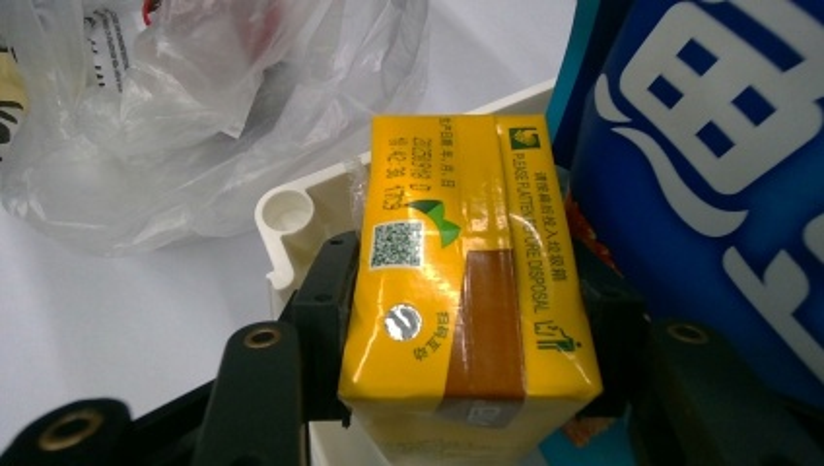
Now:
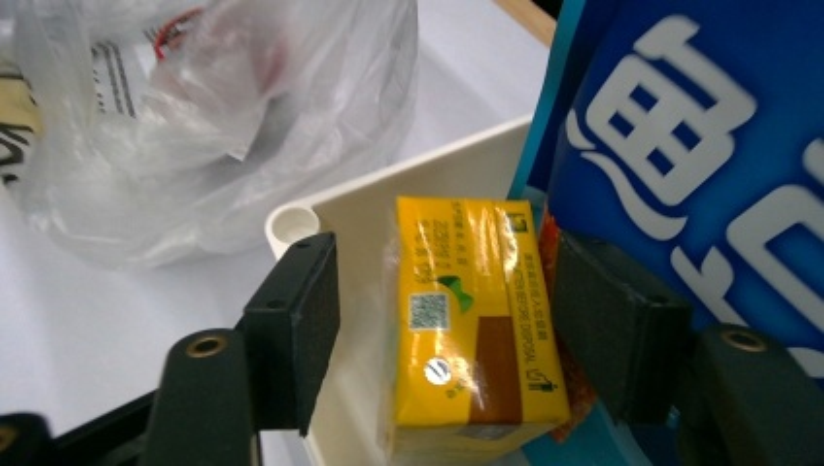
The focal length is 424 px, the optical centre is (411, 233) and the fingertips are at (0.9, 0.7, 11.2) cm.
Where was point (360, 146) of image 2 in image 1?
[362, 119]
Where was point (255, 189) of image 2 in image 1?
[248, 168]
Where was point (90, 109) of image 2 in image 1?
[78, 83]
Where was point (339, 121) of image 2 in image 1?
[338, 92]
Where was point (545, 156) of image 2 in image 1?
[569, 127]
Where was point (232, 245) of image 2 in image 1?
[226, 229]
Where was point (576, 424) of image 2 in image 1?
[606, 425]
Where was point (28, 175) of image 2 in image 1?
[11, 157]
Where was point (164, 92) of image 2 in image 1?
[150, 64]
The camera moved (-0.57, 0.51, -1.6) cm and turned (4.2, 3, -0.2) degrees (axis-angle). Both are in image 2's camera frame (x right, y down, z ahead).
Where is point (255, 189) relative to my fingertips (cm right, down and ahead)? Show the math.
Match in image 1: (248, 168)
Lens distortion: small
Without the rotation = (248, 168) rotated by (-4.2, -3, 0.2) degrees = (224, 198)
Disparity in x = 224 - 255 = -31 px
Pixels from centre = 224 - 411 = -187 px
Depth = (focal length * move right - pixels from centre * move ahead) / disparity = (424 * (-0.57) - (-187) * (-1.6)) / (-31) = (-241.68 - 299.2) / (-31) = -540.88 / (-31) = 17.4 cm
Right of the camera = (x - centre x) * depth / focal length = (255 - 411) * 17.4 / 424 = -6.4 cm
Down from the camera = (y - centre y) * depth / focal length = (189 - 233) * 17.4 / 424 = -1.8 cm
Offset = (right, down, depth) - fingertips = (-6.4, -1.8, 17.4) - (0.9, 0.7, 11.2) = (-7.3, -2.5, 6.2) cm
Between the fingers? no
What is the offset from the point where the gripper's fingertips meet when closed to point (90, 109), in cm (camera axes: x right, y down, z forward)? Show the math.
Match in image 1: (78, 83)
Lens distortion: small
Without the rotation = (78, 83) rotated by (-4.2, -3, 0.2) degrees = (50, 110)
Disparity in x = 50 - 90 = -40 px
Pixels from centre = 50 - 411 = -361 px
Depth = (focal length * move right - pixels from centre * move ahead) / disparity = (424 * (-0.57) - (-361) * (-1.6)) / (-40) = (-241.68 - 577.6) / (-40) = -819.28 / (-40) = 20.5 cm
Right of the camera ≈ -15.7 cm
Down from the camera ≈ -6.0 cm
Offset = (right, down, depth) - fingertips = (-15.7, -6.0, 20.5) - (0.9, 0.7, 11.2) = (-16.6, -6.7, 9.3) cm
Between the fingers? no
